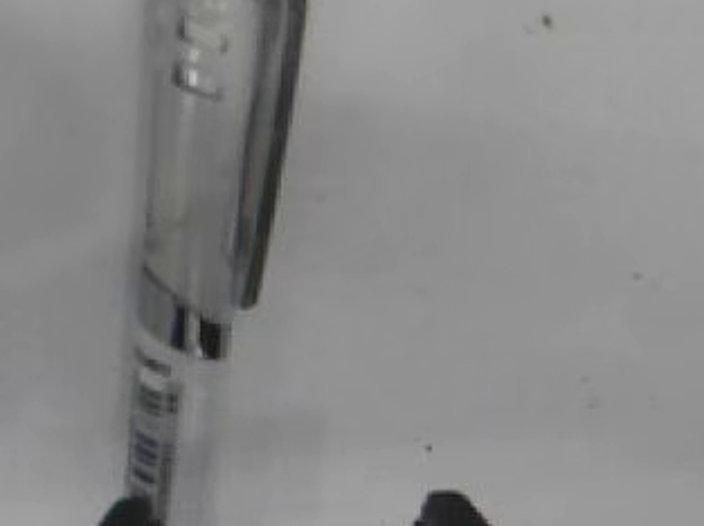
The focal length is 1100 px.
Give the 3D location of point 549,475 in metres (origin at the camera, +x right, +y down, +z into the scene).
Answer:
(0.029, 0.032, 0.166)

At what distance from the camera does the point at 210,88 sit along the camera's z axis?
0.116 metres

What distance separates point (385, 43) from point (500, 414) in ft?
0.191

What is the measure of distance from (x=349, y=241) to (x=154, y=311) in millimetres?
27

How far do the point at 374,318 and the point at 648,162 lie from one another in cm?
4.0

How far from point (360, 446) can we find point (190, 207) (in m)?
0.050

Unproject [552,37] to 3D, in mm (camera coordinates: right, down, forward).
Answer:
(23, -26, 132)

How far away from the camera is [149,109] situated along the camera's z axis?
124mm

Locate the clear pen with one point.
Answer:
[203,230]

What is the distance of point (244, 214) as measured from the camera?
12.6 cm

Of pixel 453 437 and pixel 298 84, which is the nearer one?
pixel 298 84

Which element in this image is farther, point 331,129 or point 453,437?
point 453,437

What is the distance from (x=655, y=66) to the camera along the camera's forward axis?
0.449 feet

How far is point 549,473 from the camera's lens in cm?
16.5

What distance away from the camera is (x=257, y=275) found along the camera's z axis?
0.133 meters

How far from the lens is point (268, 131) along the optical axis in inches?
4.85

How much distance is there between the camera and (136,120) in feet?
0.411
